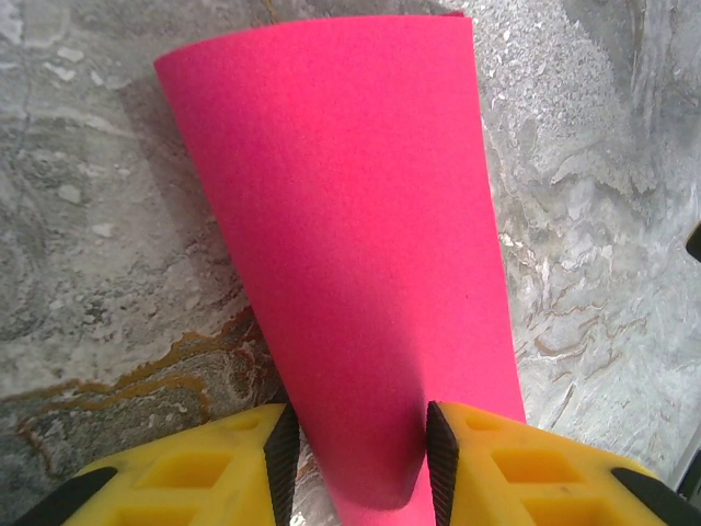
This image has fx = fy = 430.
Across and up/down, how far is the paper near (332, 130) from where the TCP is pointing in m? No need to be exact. 0.01 m to the left, 0.06 m up.
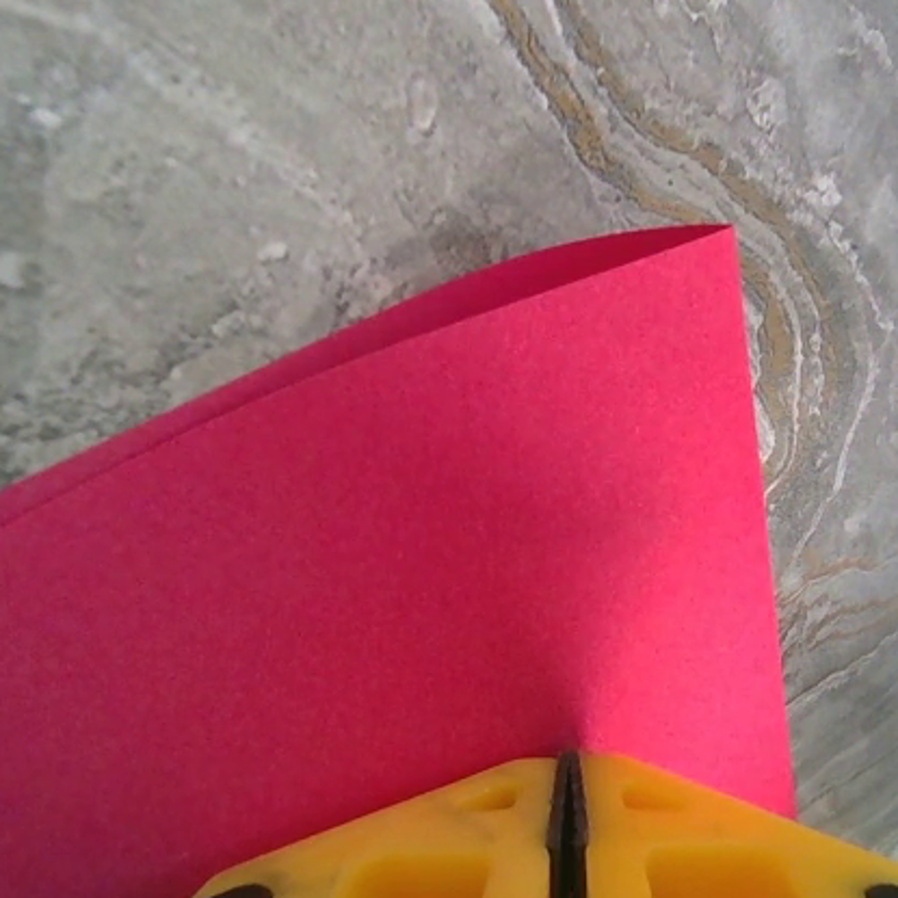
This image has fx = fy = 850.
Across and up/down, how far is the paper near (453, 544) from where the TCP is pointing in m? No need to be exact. 0.01 m to the left, 0.03 m up.
